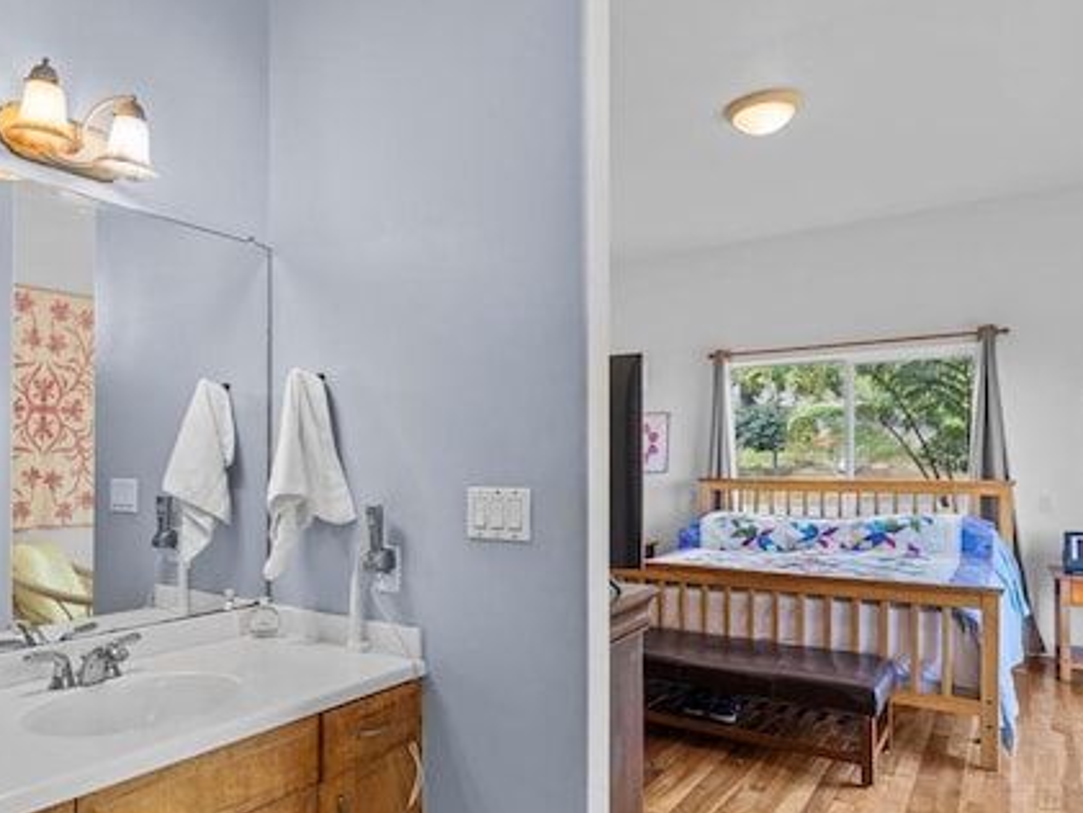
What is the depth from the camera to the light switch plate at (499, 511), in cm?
169.8
